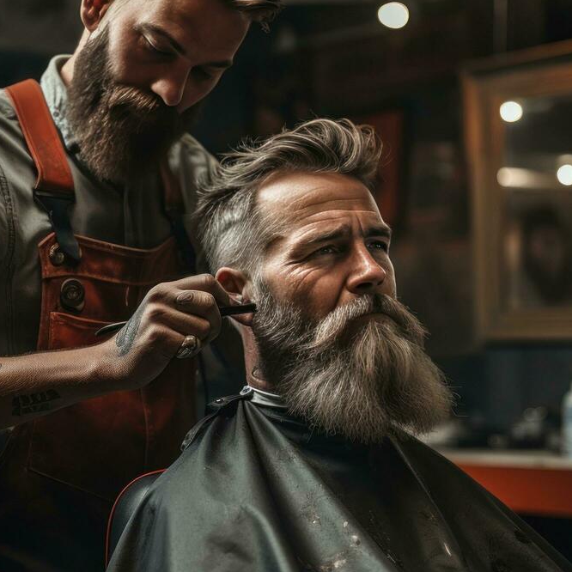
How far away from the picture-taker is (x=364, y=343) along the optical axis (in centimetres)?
177

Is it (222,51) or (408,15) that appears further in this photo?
(408,15)

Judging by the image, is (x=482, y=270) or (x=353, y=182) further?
(x=482, y=270)

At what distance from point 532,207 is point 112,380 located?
9.92 ft

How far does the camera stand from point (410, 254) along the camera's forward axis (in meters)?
4.53

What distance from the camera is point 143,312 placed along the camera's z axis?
1.57 metres

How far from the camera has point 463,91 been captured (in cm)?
441

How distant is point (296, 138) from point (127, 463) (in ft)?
2.41

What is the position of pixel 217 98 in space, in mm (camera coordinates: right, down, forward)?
(-326, -894, 4536)

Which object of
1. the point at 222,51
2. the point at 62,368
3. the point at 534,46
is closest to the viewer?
the point at 62,368

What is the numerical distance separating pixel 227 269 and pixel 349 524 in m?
0.58

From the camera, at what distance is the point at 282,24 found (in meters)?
4.82

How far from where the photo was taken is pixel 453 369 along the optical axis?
444 centimetres

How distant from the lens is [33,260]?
178cm

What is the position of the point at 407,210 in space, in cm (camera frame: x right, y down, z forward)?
(57, -36, 453)

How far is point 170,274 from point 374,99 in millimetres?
2871

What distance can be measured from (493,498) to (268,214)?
72cm

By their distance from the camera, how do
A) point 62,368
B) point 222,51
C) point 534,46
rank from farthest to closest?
1. point 534,46
2. point 222,51
3. point 62,368

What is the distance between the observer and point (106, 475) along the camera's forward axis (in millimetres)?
1857

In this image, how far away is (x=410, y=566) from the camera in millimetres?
1662

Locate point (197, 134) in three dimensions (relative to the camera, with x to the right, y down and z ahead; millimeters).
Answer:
(-386, -665, 4173)

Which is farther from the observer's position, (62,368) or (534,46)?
(534,46)

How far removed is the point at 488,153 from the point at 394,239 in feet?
1.96
